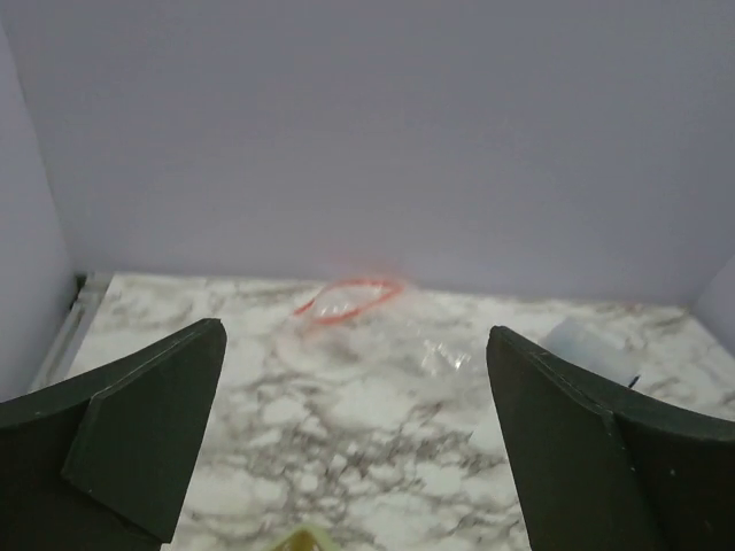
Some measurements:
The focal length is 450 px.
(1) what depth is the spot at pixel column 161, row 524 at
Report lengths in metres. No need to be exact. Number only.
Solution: 0.11
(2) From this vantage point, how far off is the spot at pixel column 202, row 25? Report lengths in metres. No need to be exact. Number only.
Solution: 0.51
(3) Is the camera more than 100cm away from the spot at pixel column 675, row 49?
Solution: no
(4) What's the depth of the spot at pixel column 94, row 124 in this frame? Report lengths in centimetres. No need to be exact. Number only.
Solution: 56
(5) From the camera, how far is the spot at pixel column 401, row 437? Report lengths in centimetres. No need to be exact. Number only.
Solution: 57
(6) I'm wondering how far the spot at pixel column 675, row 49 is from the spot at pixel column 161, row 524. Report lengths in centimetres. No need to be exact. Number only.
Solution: 77
